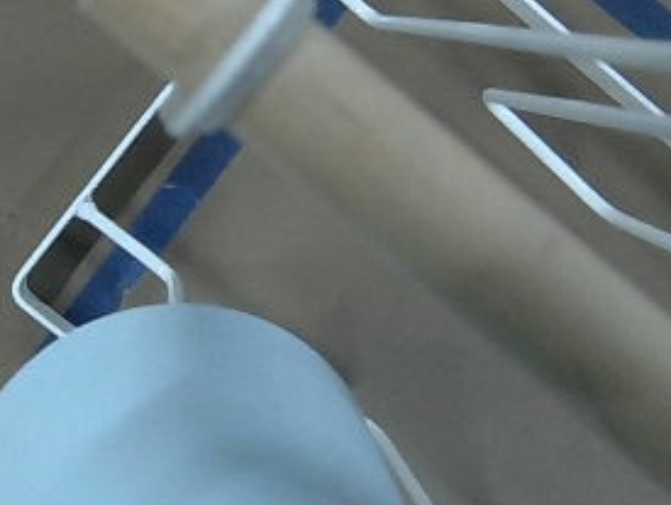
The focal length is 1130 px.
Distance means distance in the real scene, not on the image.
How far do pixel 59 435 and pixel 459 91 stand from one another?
5.91 inches

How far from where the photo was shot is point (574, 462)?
0.297 m

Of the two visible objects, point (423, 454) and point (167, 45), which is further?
point (423, 454)

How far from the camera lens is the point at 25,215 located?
0.269 m

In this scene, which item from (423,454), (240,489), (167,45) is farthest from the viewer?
(423,454)

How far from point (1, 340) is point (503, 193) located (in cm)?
19.2

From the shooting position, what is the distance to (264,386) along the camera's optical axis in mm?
173

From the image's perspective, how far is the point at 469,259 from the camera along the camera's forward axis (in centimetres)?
10.5

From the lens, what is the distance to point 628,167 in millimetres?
289

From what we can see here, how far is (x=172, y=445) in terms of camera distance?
152 millimetres

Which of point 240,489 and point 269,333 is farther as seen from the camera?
point 269,333

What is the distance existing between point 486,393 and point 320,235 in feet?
0.188

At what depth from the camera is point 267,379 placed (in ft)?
0.578

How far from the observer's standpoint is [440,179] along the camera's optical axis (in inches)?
4.10

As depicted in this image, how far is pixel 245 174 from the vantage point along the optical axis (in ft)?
0.904

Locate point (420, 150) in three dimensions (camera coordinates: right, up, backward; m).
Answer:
(0.008, 0.009, -0.104)

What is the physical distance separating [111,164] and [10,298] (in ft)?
0.135

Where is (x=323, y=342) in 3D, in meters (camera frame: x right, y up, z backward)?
(-0.003, -0.022, -0.284)

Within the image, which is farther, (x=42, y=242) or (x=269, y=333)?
(x=42, y=242)

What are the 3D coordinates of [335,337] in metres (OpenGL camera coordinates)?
(0.000, -0.021, -0.284)

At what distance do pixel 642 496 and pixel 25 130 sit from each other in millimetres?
178

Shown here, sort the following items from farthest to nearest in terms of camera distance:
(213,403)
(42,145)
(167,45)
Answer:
(42,145)
(213,403)
(167,45)

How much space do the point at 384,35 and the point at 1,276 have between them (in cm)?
11.0
